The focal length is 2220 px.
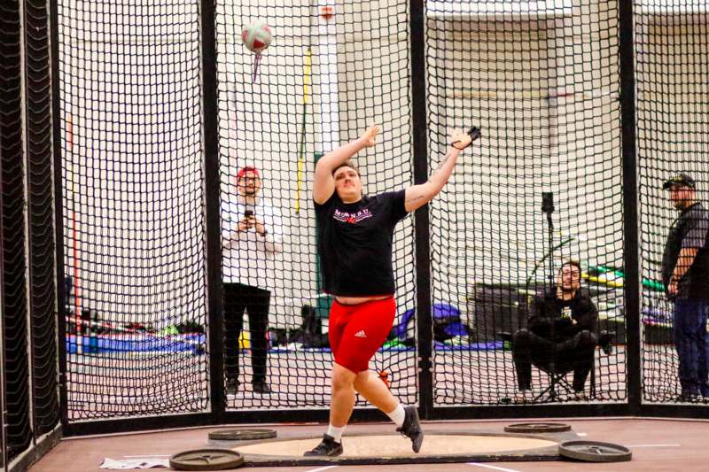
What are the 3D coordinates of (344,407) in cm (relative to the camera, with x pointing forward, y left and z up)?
(1270, 6, -98)

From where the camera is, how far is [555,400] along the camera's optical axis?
16.5 meters

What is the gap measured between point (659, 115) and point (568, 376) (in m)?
6.95

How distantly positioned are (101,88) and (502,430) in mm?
13831

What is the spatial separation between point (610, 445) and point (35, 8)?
477cm

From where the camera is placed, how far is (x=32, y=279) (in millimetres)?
13406

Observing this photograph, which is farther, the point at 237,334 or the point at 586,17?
the point at 586,17

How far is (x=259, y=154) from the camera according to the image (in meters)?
28.1

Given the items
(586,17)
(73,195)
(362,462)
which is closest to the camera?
(362,462)

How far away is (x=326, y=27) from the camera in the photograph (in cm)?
2542

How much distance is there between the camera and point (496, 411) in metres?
16.0

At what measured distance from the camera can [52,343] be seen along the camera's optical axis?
14789mm

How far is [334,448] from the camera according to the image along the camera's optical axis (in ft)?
42.0

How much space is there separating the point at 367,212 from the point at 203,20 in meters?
3.45

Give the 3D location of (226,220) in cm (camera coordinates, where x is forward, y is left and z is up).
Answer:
(1670, 96, 11)

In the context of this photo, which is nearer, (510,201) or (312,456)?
(312,456)

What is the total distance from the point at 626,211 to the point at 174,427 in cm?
359

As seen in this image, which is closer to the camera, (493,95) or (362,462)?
(362,462)

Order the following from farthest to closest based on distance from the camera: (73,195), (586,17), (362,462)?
(586,17) → (73,195) → (362,462)

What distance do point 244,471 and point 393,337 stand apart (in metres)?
8.03

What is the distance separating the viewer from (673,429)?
49.4 feet

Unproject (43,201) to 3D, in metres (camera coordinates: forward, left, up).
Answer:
(14.45, 2.02, 0.22)

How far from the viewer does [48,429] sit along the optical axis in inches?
563
